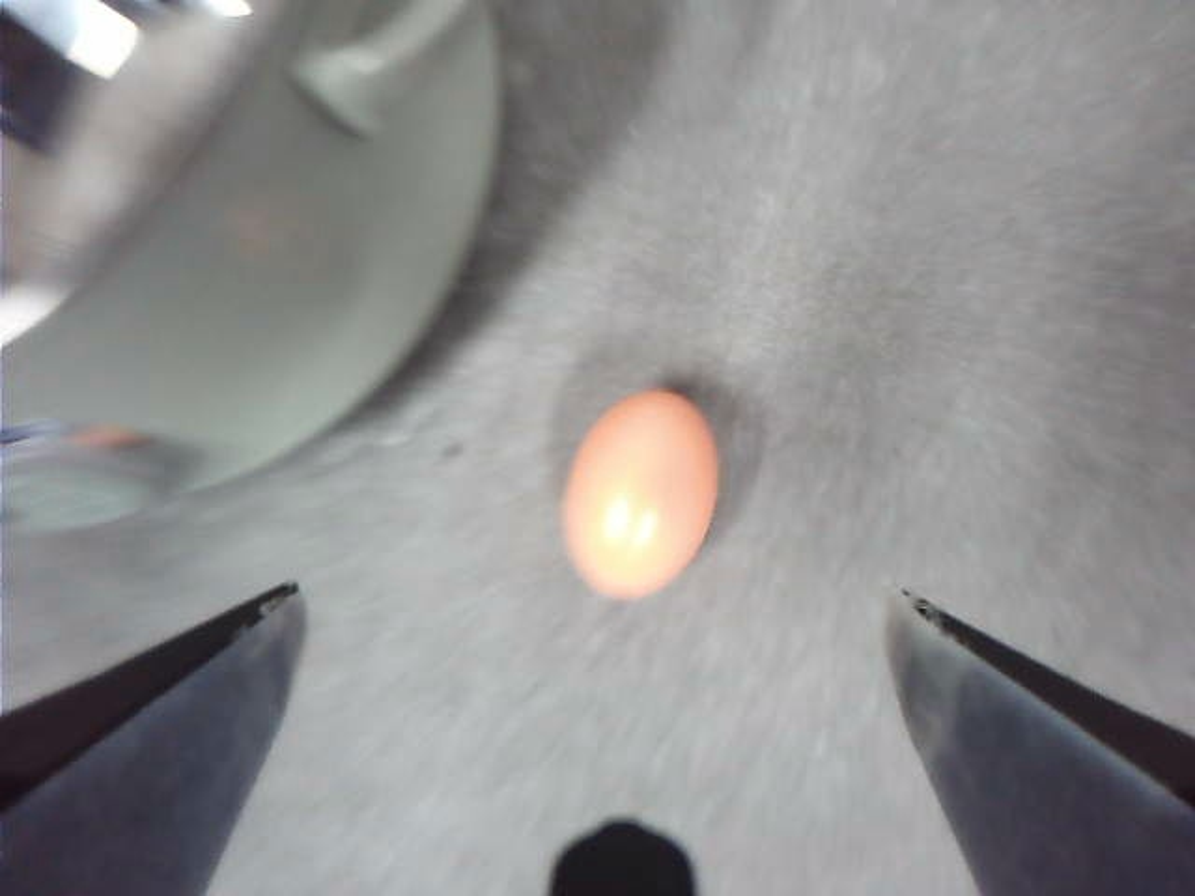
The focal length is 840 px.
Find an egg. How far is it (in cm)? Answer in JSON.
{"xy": [641, 493], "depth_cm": 23.0}
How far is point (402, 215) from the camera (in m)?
0.221
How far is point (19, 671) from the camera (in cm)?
29.8
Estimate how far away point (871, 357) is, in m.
0.259
